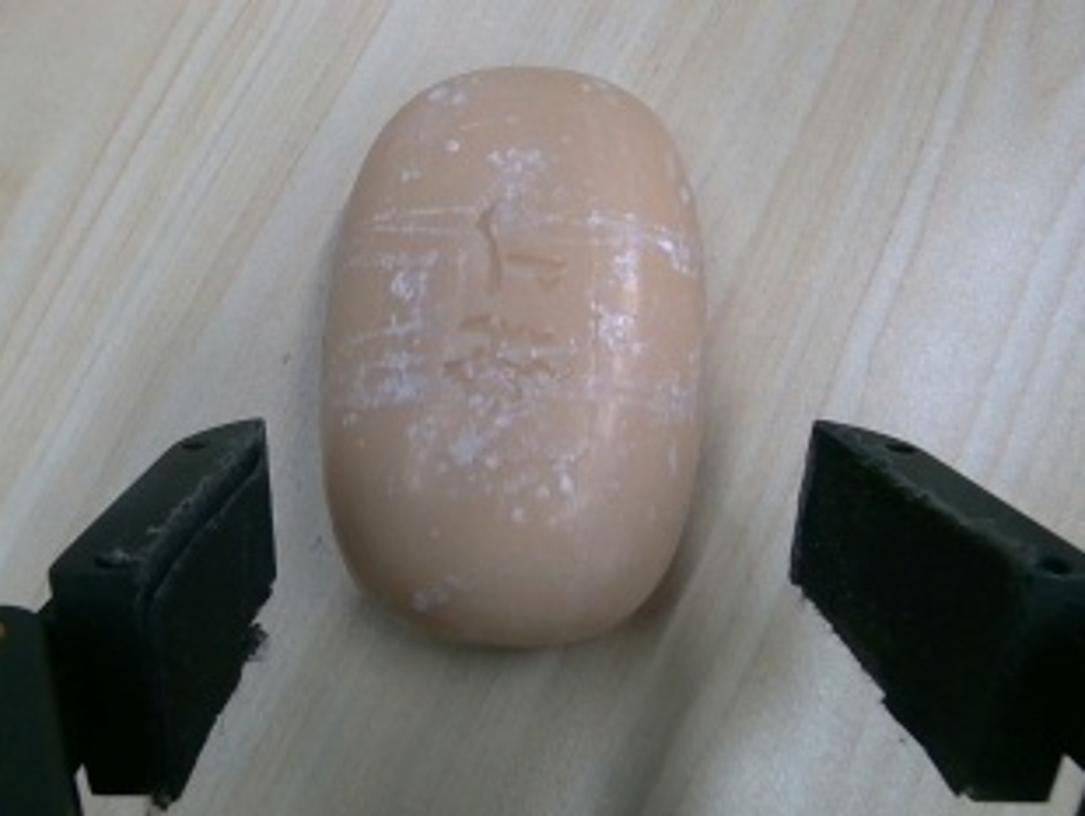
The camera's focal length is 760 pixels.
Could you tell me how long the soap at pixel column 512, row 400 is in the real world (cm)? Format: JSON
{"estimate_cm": 9.0}
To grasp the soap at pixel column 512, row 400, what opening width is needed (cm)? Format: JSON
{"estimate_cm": 5.6}
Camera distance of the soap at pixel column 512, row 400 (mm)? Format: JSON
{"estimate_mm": 105}
